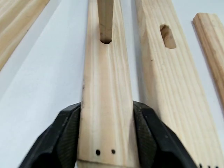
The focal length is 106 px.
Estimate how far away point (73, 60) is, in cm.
12.7
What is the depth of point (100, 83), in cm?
9.2
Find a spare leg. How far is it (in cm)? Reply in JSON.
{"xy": [168, 70], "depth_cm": 10.0}
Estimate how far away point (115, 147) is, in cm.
7.2
